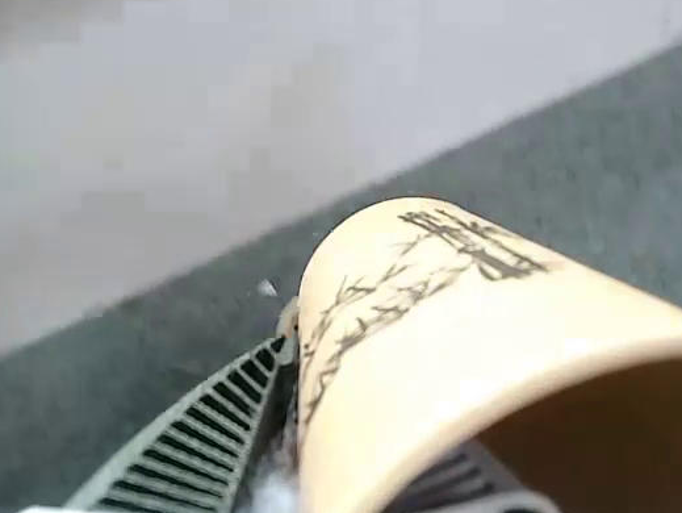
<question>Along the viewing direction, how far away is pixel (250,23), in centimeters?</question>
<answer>31.5 cm</answer>
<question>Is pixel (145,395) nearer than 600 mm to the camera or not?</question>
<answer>yes</answer>
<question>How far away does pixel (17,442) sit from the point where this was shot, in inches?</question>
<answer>14.9 in</answer>
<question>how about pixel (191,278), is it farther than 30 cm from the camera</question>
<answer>yes</answer>
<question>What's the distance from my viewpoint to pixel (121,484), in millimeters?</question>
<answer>88 mm</answer>
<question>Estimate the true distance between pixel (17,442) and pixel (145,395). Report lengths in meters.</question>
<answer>0.086 m</answer>
